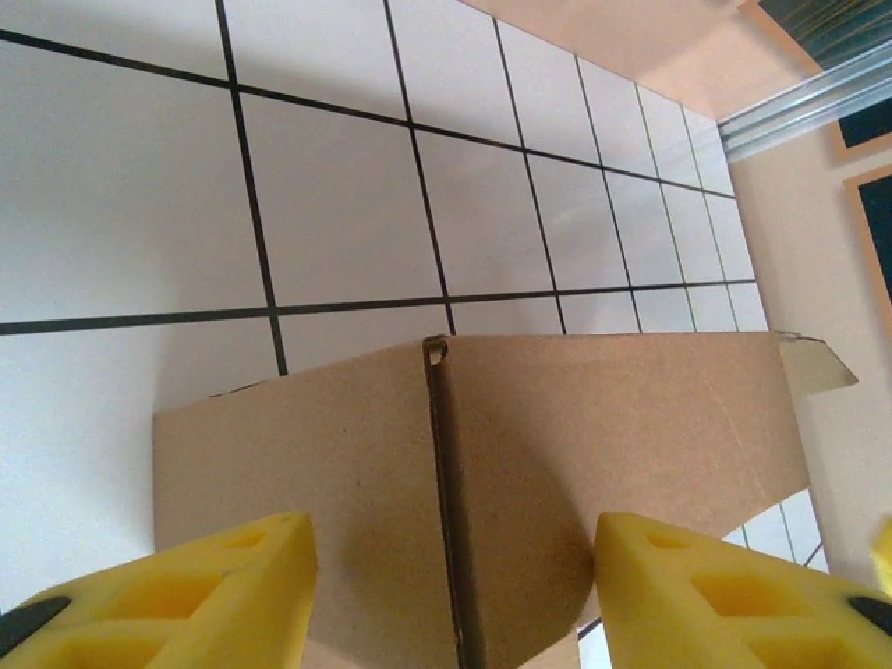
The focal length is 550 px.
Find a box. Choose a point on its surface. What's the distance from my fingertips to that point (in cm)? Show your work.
Where the fingertips would meet: pixel (451, 538), depth ~ 9.4 cm
Box: pixel (453, 466), depth ~ 7.8 cm
Forward = object depth - fingertip depth = 7.8 - 9.4 = -1.6 cm
Right of the fingertips ~ 0.0 cm
Down from the fingertips ~ -1.6 cm
Straight-line distance = sqrt(forward**2 + right**2 + down**2) = sqrt((-1.6)**2 + 0.0**2 + (-1.6)**2) = 2.3 cm
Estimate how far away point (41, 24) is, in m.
0.192
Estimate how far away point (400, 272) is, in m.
0.279
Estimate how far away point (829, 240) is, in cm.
61.2
